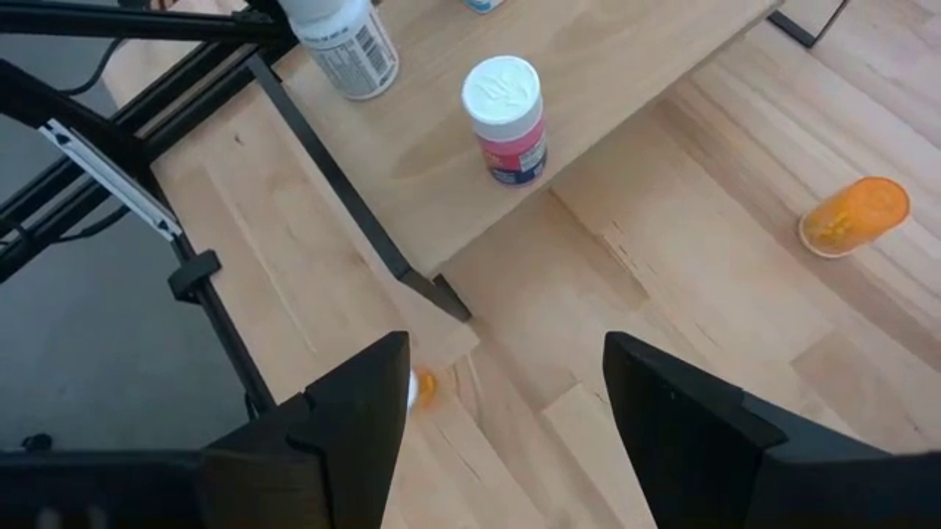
Prompt: how wide would u say the orange bottle at 868,207 is
[inches] Number only.
Response: 1.6

Prompt: Quick one: depth of the white bottle at 338,28? [inches] Number only.
Response: 10.8

